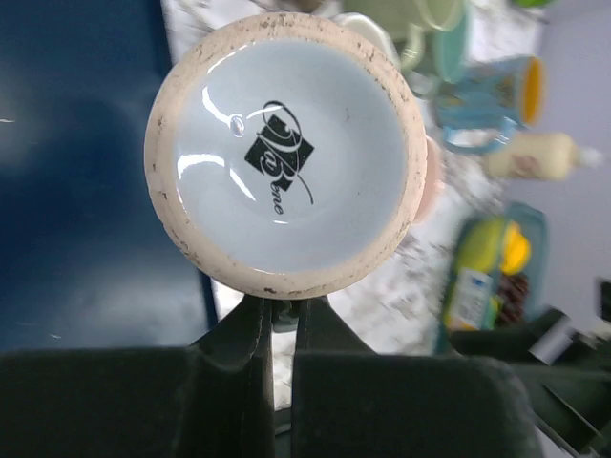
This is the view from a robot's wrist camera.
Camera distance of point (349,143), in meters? 0.092 meters.
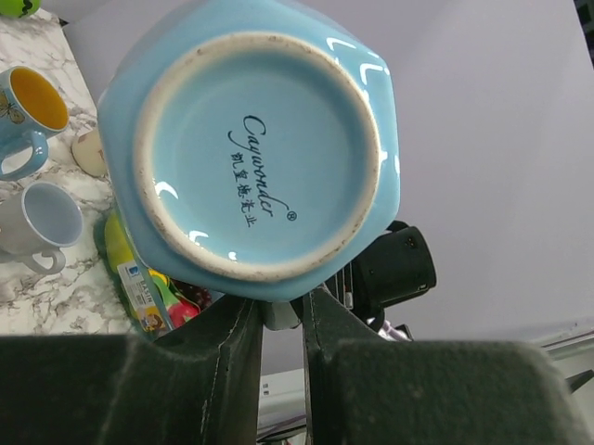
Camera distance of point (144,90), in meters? 0.085 meters.
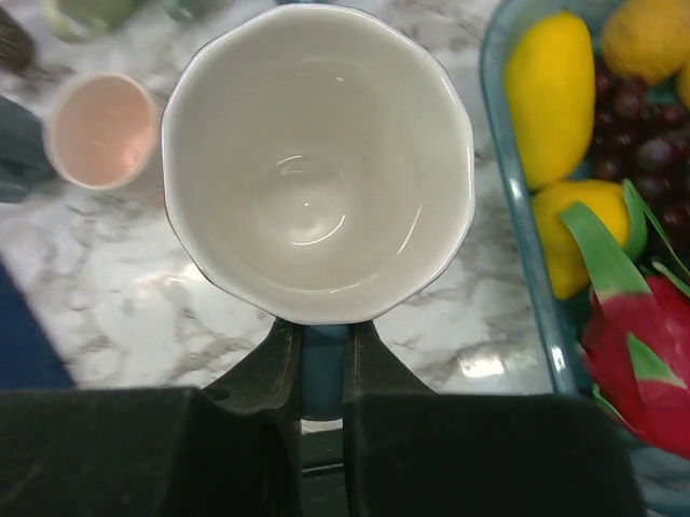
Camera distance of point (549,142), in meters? 0.299 meters.
